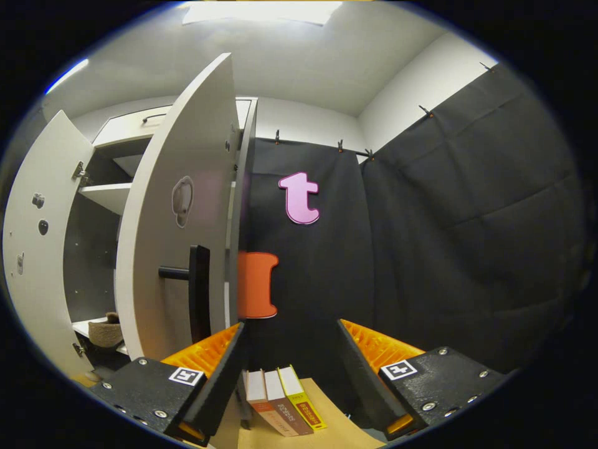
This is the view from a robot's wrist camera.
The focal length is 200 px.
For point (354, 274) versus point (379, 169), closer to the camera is point (354, 274).
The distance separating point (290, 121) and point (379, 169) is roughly 118 cm.
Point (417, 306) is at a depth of 59 cm.
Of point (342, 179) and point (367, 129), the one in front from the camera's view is point (342, 179).
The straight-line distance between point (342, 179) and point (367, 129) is 119 cm.
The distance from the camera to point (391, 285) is 75 cm.
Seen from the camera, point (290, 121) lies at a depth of 167 cm.
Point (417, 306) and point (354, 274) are 33 cm apart.
